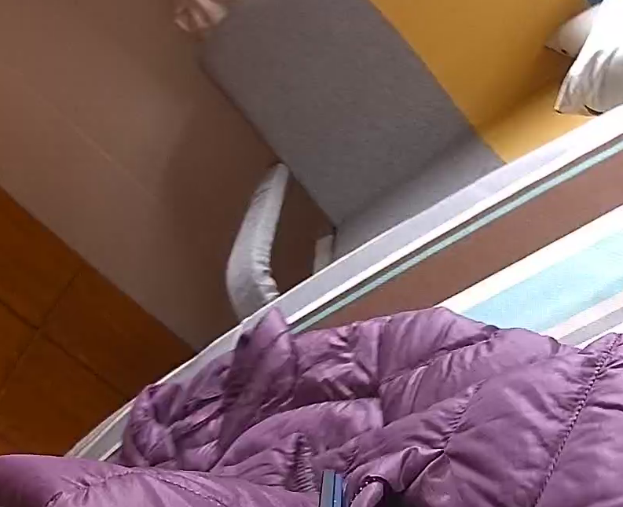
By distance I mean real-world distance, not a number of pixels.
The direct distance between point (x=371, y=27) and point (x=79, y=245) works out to 1345 mm.
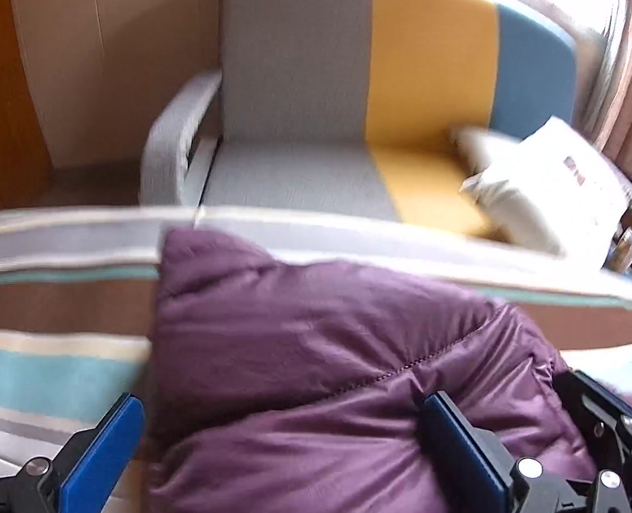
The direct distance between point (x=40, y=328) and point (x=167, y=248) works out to 133 mm.
